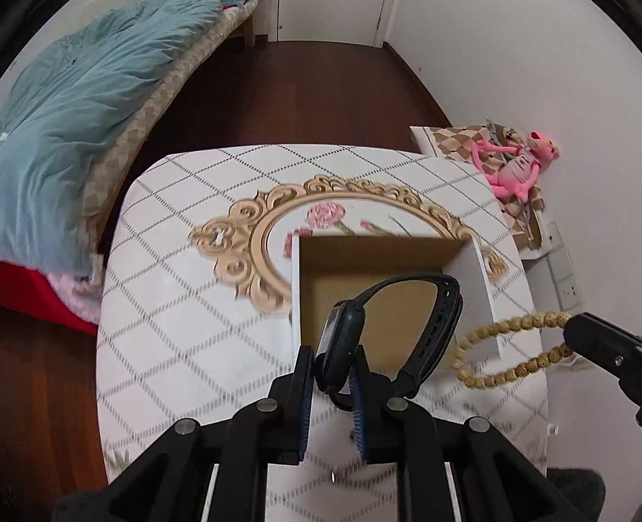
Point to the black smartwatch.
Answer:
(342, 336)

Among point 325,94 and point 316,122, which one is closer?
point 316,122

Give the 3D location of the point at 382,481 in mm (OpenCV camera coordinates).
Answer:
(60, 217, 195)

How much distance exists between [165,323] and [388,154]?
1.254 feet

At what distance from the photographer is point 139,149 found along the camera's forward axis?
18.07 inches

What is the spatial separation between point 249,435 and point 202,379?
0.205 meters

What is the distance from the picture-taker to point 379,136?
1.110 meters

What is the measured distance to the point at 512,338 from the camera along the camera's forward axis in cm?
27.2

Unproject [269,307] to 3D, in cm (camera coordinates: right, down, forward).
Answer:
(-5.3, 4.7, 26.9)

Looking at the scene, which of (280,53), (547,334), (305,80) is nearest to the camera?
(547,334)

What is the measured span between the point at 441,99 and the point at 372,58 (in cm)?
83.6

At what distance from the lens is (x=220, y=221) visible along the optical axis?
310 millimetres

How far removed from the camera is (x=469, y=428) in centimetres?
6.0

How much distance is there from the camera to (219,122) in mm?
1074

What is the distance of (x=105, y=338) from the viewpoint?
232 millimetres

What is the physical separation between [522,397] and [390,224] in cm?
28.7

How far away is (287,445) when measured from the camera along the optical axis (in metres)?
0.063

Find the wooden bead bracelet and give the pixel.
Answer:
(506, 349)

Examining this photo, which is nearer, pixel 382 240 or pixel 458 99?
pixel 382 240
